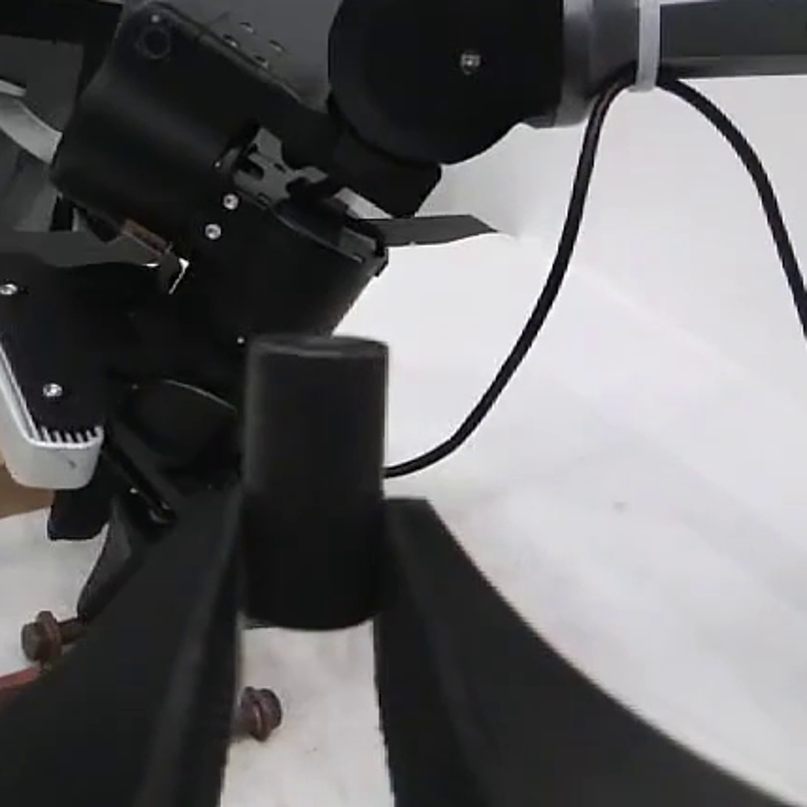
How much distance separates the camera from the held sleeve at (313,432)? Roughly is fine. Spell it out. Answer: eleven centimetres
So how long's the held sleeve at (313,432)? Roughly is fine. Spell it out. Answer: three centimetres
